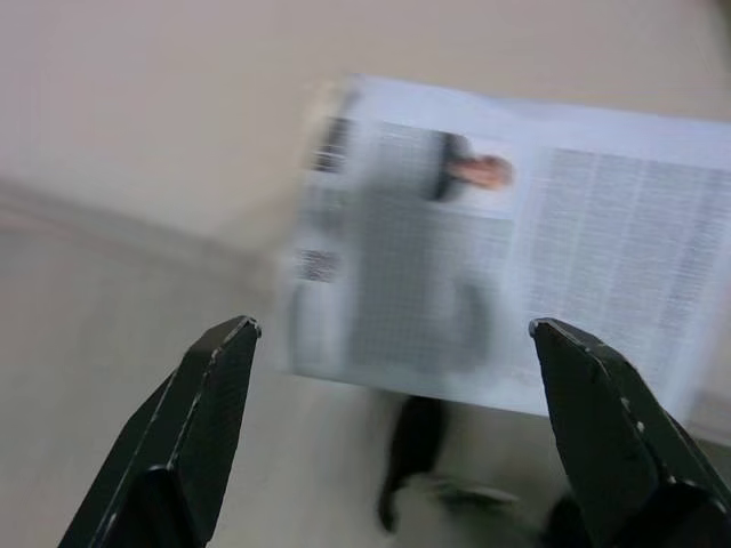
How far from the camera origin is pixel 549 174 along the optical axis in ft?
0.63

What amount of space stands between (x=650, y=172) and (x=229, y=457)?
19.4 cm

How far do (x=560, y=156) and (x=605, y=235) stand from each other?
39 millimetres

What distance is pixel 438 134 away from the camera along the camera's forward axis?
0.19m

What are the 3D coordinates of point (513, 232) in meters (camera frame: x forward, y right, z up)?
(0.199, 0.061, 0.017)

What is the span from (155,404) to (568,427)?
0.08 m

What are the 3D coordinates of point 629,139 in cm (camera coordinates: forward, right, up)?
(19.2, 10.8, 5.5)

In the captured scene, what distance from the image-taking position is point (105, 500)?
0.200ft

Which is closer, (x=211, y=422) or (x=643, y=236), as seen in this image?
(x=211, y=422)

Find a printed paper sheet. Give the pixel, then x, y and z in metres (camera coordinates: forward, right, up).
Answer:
[503,240], at (0.200, 0.057, 0.013)

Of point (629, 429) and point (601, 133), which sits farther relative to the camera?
point (601, 133)

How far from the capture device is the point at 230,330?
97 mm

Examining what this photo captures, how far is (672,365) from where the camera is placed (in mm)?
215

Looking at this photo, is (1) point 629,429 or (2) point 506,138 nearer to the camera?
(1) point 629,429

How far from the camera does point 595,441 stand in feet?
0.27

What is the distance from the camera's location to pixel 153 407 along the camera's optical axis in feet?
0.25

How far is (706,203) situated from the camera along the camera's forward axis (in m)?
0.20

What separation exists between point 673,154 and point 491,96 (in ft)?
0.26
